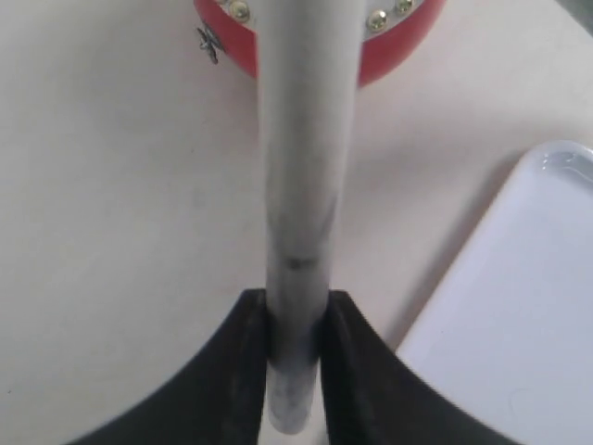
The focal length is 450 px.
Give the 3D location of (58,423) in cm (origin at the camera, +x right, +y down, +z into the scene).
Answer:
(-15.4, 14.5, 30.1)

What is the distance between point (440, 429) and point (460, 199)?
0.248 m

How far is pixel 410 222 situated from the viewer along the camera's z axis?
29.4 cm

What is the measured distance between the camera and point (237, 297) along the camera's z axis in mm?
298

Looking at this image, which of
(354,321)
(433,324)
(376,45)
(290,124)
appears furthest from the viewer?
(433,324)

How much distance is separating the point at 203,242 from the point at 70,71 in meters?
0.145

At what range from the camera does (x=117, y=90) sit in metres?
0.306

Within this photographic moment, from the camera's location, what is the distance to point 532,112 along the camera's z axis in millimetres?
292

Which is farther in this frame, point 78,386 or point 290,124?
point 78,386

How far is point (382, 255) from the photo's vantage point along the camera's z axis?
0.294 metres

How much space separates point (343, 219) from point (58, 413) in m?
0.225

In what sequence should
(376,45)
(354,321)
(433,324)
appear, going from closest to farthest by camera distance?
1. (354,321)
2. (376,45)
3. (433,324)

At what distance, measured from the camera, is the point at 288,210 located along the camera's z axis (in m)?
0.079

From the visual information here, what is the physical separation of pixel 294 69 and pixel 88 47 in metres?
0.295

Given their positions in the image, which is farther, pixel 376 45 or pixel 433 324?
pixel 433 324

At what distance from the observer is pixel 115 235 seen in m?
0.303

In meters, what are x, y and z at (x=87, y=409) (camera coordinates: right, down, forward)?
(-0.135, 0.136, 0.301)

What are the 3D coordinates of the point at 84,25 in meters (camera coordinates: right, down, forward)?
(-0.141, -0.118, 0.308)

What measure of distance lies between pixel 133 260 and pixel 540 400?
10.73 inches

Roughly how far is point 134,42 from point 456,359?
29.3 centimetres

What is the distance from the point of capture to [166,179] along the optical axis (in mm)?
302

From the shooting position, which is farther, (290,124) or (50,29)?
(50,29)

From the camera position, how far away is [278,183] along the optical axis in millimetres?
76
